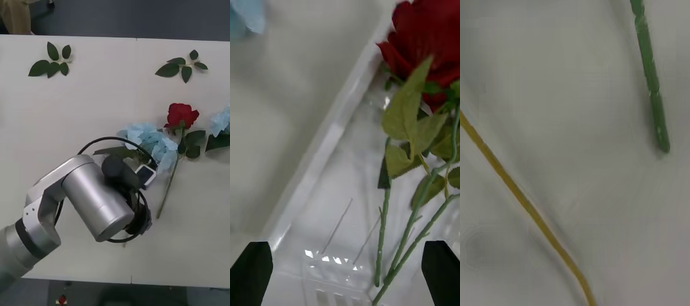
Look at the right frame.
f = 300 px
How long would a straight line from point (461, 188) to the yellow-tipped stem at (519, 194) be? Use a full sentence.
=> Point (461, 188) and the yellow-tipped stem at (519, 194) are 0.025 m apart.
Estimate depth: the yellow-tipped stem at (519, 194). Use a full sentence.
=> The yellow-tipped stem at (519, 194) sits 0.136 m from the camera.
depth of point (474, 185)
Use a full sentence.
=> From the viewpoint of this photo, point (474, 185) is 0.130 m away.
